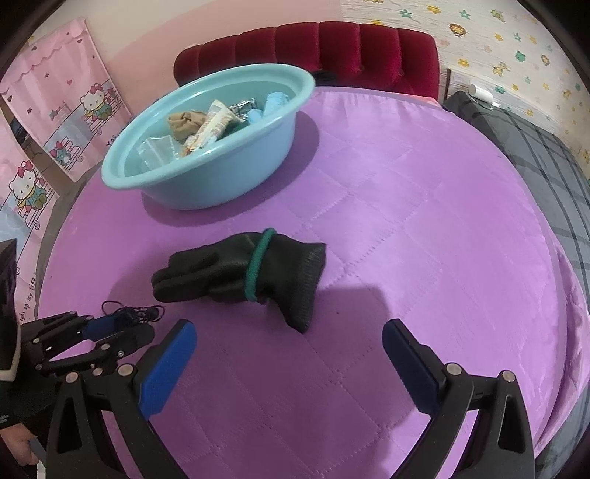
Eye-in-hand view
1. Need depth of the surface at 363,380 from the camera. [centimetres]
about 13.8 centimetres
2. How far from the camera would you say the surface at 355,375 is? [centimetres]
about 14.1 centimetres
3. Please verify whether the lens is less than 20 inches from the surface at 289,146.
yes
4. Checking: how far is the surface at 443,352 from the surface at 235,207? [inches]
about 9.5 inches
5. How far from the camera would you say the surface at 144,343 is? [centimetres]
about 14.7 centimetres
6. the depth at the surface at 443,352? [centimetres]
about 13.3 centimetres
